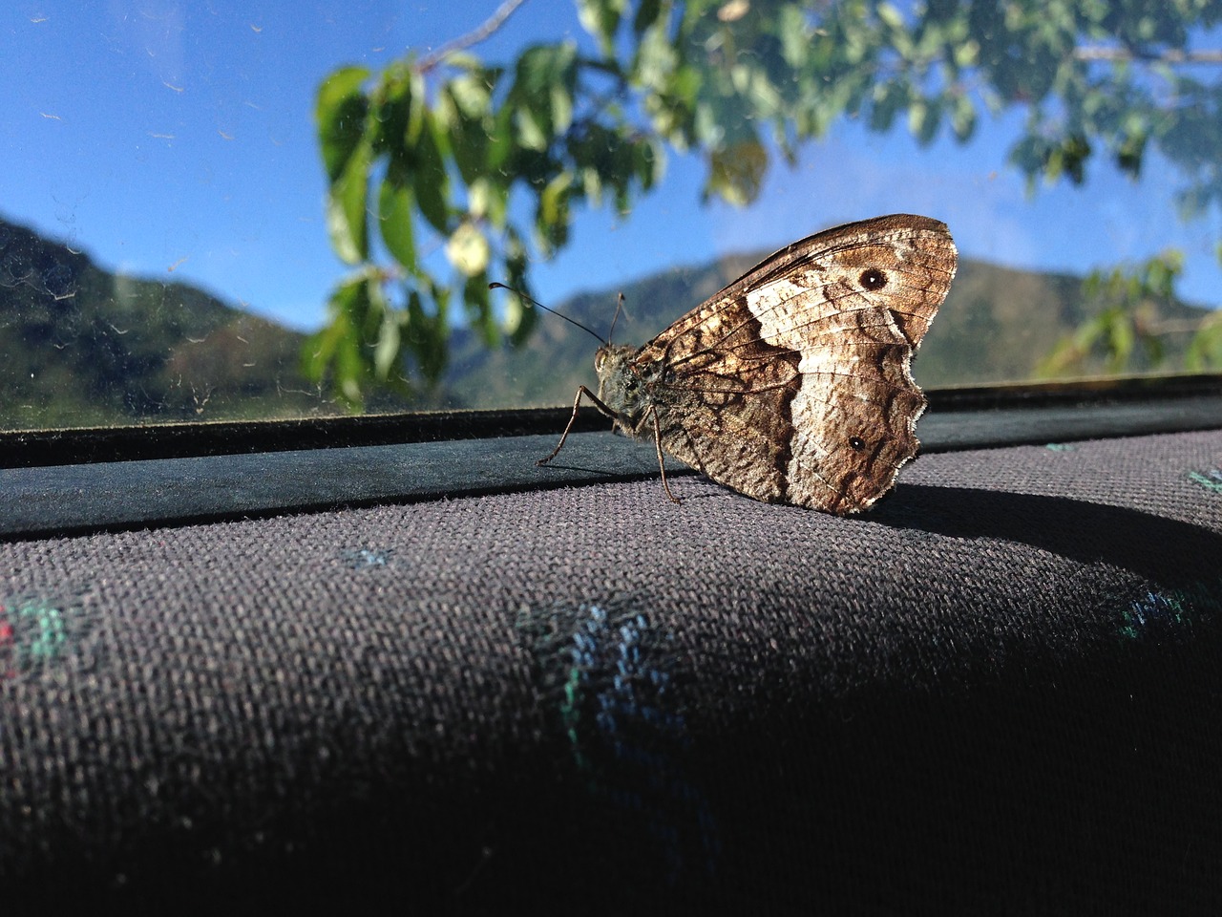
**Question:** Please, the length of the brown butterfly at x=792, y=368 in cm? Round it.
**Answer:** 4 cm

